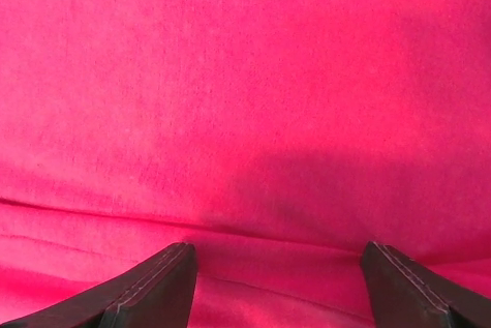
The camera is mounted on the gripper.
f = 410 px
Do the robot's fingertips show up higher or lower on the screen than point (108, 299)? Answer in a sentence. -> In the picture, the robot's fingertips appear higher than point (108, 299).
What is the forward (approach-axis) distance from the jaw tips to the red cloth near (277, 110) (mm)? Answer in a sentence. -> The forward distance from the fingertips along the approach axis to the red cloth near (277, 110) is 29 millimetres.
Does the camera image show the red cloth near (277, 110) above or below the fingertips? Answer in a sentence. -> In the camera image, the red cloth near (277, 110) is above the fingertips.
